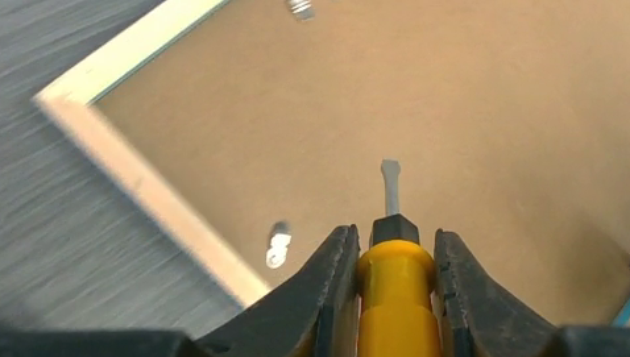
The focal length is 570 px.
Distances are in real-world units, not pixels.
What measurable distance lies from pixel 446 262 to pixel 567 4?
31.6 cm

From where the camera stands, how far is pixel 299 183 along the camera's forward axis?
304 millimetres

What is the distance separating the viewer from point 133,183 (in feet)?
0.939

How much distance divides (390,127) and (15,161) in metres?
0.182

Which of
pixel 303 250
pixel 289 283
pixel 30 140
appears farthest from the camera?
pixel 303 250

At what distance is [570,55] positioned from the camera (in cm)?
35.9

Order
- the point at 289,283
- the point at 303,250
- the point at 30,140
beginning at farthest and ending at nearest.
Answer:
the point at 303,250, the point at 30,140, the point at 289,283

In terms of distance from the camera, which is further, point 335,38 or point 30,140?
point 335,38

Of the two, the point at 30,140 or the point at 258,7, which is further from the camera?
the point at 258,7

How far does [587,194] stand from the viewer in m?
0.356

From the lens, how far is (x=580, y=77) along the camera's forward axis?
1.183 ft

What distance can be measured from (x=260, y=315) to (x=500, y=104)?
287 millimetres

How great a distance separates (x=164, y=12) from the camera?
0.292 m

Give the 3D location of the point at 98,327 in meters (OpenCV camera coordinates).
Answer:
(-0.098, 0.069, 0.281)

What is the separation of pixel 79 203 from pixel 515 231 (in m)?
0.239

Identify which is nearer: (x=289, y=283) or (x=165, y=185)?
(x=289, y=283)

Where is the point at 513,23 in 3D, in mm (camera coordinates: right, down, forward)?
(127, -100, 348)

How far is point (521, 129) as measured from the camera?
345mm

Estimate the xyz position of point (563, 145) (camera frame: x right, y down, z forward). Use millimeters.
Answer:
(162, -22, 353)

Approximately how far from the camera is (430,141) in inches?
12.84

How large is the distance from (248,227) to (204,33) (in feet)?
0.331

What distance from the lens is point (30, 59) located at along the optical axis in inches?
11.05

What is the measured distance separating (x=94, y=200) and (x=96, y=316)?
5.4 cm
